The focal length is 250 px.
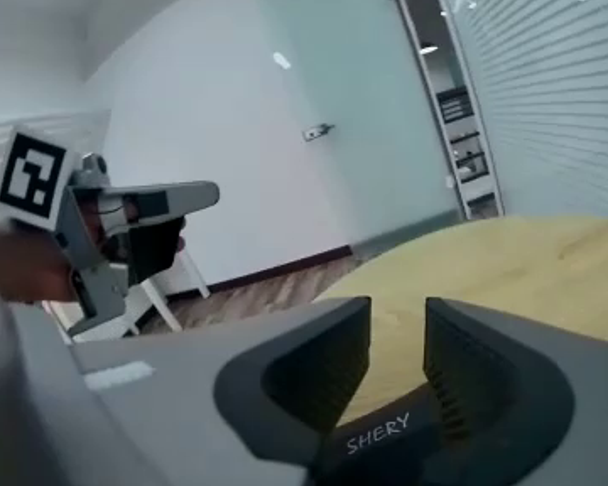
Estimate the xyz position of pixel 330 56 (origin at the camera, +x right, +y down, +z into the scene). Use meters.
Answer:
(0.094, -1.206, 1.401)

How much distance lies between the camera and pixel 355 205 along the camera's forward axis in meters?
1.847

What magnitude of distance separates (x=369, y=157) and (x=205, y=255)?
180.5 cm

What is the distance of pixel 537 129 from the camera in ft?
1.157

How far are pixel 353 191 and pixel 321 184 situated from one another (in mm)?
243

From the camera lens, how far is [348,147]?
1657 mm

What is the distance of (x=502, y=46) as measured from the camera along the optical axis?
334 mm

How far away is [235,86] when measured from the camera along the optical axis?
1721mm

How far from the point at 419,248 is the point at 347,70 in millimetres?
1488

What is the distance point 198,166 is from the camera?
7.023ft

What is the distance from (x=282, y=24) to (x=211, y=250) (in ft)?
6.519

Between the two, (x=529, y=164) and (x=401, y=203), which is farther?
(x=401, y=203)

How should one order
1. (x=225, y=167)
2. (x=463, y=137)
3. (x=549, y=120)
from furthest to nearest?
(x=225, y=167) → (x=463, y=137) → (x=549, y=120)

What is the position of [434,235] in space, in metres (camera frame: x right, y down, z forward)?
(0.247, -0.006, 0.451)

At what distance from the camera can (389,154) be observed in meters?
1.587

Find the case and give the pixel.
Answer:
[382, 436]

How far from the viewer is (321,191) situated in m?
1.881

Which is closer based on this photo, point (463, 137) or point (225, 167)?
point (463, 137)
